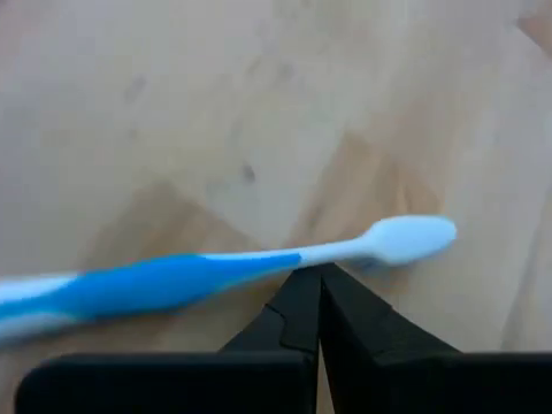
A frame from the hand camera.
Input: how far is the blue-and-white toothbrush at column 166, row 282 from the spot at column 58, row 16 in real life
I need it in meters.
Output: 0.077 m
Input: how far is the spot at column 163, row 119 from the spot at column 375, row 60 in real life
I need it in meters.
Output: 0.076 m
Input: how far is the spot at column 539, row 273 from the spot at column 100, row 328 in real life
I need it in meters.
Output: 0.154 m
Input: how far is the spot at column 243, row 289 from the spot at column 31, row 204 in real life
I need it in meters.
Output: 0.058 m
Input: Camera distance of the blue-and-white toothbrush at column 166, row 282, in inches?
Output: 3.6 in
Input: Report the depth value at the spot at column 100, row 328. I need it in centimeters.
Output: 9.2 cm
